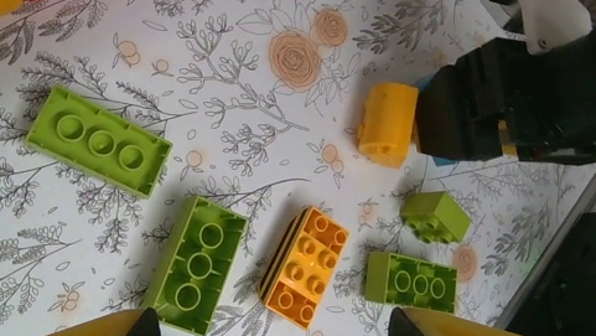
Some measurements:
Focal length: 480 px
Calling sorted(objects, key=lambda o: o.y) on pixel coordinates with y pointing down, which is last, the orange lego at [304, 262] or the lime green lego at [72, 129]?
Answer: the orange lego
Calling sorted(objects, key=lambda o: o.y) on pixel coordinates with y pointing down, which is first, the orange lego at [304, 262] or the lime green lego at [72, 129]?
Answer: the lime green lego
